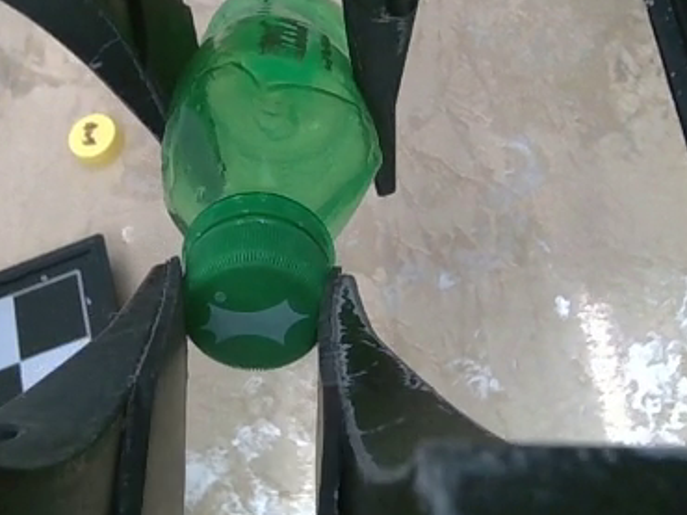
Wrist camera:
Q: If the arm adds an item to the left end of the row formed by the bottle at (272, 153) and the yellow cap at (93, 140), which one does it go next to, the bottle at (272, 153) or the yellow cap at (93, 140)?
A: The yellow cap
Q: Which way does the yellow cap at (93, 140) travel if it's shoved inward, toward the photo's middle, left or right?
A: Right
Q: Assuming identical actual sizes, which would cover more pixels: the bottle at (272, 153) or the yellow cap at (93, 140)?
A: The bottle
